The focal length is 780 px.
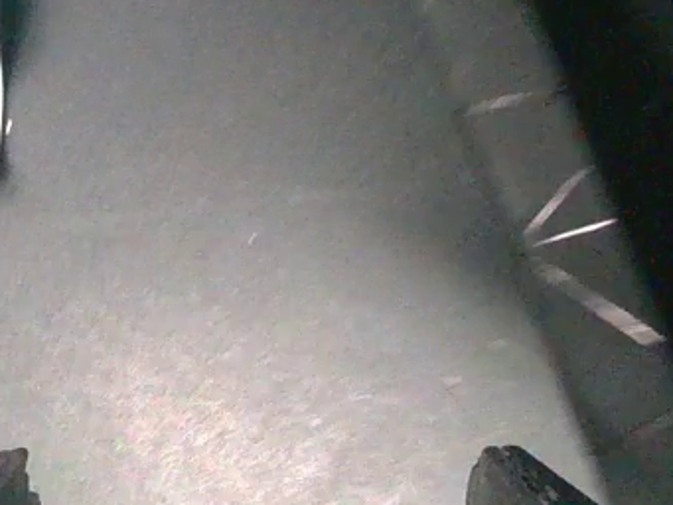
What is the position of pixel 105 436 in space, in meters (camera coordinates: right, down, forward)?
(-0.059, 0.048, 0.195)

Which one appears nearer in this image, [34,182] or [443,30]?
[443,30]

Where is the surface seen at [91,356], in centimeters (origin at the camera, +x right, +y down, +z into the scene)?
(-6.3, 2.7, 19.5)

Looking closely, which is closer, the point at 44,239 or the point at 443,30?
the point at 443,30

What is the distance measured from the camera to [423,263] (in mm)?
173

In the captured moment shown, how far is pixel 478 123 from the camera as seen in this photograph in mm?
170

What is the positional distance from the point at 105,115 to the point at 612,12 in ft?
0.393

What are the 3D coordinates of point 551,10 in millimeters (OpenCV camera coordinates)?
(44, -50, 165)

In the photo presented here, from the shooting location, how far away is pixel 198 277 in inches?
7.36

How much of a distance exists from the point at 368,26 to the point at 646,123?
0.201 feet

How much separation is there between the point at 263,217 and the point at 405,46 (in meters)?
0.051

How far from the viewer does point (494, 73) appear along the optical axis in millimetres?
168

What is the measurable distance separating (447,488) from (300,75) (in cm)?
9.7

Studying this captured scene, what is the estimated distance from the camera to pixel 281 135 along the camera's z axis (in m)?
0.181

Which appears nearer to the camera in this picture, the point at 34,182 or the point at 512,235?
the point at 512,235

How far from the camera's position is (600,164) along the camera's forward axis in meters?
0.163

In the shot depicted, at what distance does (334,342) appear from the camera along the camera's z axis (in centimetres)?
17.9

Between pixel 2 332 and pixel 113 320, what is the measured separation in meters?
0.035

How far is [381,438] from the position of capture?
0.578 ft

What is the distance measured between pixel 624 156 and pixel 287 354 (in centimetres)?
8.3

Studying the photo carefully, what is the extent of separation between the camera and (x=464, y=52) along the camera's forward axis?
17.0 centimetres
